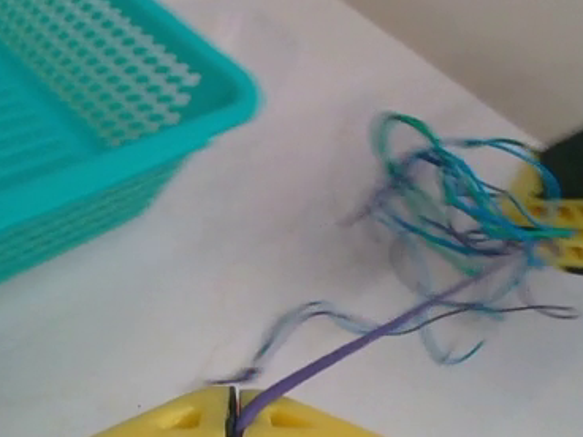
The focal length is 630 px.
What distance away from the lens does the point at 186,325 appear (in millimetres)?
341

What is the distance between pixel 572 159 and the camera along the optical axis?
0.33m

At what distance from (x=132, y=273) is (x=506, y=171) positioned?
1.220ft

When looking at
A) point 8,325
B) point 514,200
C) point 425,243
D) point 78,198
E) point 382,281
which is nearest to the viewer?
point 78,198

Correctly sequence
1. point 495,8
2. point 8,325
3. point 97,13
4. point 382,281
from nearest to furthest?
point 8,325 < point 97,13 < point 382,281 < point 495,8

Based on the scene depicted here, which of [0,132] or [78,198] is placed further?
[0,132]

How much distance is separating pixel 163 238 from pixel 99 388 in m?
0.11

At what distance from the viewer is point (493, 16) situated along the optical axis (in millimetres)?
702

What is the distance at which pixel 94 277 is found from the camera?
339 mm

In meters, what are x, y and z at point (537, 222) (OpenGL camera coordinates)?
(0.125, -0.002, -0.332)

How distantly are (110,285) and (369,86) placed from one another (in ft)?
1.18

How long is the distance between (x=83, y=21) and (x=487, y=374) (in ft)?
1.11

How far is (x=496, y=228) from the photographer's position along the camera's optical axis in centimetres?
35.0

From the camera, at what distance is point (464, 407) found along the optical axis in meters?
0.38

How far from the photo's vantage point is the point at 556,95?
0.69 metres

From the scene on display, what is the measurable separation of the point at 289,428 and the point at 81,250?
0.29 m

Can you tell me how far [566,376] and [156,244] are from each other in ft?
0.91

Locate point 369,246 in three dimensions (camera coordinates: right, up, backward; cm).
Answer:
(5.3, -1.9, -44.2)

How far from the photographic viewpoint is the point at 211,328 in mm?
345

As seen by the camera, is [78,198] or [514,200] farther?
[514,200]

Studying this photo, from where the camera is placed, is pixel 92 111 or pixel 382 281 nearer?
pixel 92 111

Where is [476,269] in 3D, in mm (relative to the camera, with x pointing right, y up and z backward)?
(131, -37, -466)

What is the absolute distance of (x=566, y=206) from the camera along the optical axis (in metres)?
0.32
